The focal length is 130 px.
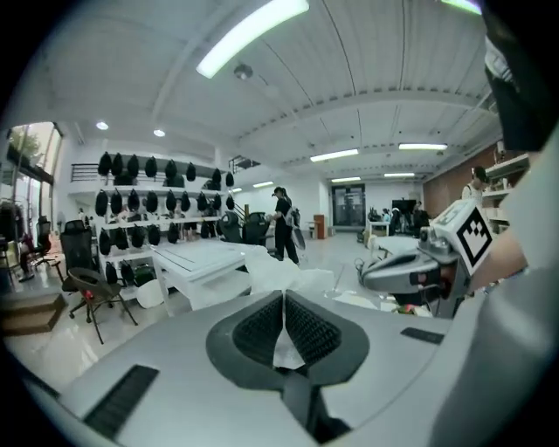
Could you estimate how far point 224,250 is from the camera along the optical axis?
0.926 meters

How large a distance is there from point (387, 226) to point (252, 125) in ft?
14.059

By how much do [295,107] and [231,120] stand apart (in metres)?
1.259

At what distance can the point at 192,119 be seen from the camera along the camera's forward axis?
5.982 feet

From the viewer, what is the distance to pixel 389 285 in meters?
0.140

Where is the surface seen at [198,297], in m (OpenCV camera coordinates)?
(-0.385, 0.333, 0.513)

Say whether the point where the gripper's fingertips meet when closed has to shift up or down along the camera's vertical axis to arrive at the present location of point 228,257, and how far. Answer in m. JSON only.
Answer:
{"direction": "down", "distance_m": 0.141}

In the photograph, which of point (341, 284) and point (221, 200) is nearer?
point (341, 284)

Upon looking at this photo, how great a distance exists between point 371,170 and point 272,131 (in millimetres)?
4226

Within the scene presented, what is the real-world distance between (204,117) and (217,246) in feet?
8.275

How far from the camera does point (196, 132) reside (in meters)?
2.002

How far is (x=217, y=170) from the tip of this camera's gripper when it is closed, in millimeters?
2338

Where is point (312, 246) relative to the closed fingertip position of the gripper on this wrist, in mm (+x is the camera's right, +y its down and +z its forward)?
(959, 609, 3969)

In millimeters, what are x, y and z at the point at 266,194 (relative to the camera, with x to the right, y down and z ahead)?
(-620, -1330, 5470)

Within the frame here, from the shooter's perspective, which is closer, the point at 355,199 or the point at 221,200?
the point at 221,200

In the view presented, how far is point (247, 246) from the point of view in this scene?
1.026 metres

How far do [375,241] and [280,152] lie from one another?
348.0 centimetres

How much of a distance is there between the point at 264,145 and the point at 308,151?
1322mm

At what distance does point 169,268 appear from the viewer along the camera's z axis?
0.565 metres

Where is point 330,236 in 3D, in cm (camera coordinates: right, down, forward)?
(217.4, 46.5, 565.3)

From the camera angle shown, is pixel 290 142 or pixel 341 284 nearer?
pixel 341 284

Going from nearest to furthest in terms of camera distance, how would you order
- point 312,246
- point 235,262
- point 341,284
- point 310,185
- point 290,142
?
point 235,262 < point 341,284 < point 290,142 < point 312,246 < point 310,185

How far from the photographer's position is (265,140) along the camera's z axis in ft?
9.740

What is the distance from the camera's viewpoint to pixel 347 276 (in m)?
2.025

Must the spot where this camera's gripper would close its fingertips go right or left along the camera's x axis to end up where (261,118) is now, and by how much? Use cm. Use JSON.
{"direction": "left", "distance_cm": 39.5}

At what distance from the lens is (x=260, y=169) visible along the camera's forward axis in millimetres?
5097

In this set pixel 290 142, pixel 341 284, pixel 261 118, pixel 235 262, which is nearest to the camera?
pixel 235 262
